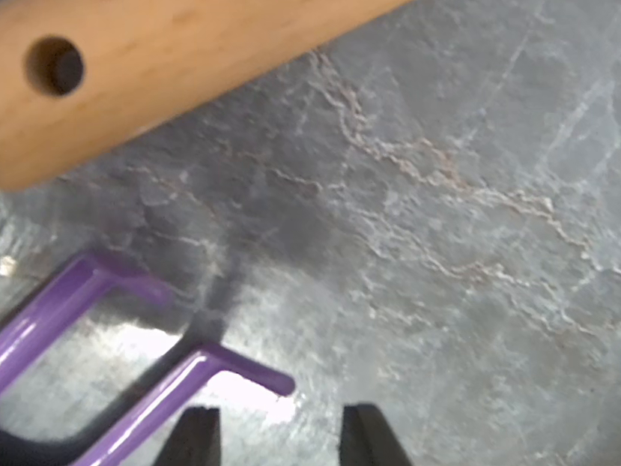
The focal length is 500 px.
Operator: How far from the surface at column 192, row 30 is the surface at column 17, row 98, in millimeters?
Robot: approx. 23 millimeters
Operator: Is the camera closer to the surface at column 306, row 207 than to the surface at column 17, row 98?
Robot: no
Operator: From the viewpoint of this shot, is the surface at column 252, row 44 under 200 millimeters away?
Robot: yes
